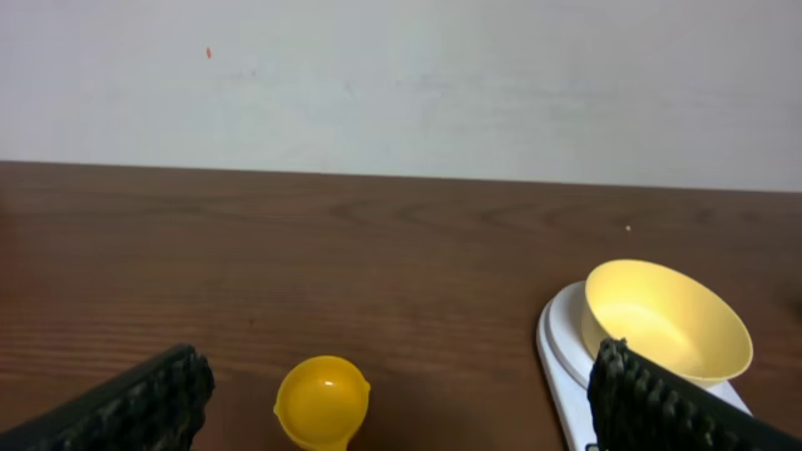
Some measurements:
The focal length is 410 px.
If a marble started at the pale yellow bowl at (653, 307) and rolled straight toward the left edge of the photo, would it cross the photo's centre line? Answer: yes
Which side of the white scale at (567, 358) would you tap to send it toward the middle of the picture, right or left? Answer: right
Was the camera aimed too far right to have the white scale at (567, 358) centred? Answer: no
